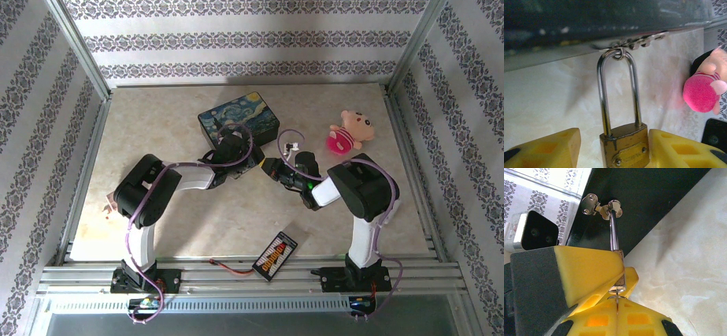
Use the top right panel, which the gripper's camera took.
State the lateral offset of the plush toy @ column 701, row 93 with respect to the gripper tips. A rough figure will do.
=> Approximately 18 cm right.
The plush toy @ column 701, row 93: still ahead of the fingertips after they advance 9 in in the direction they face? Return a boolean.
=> False
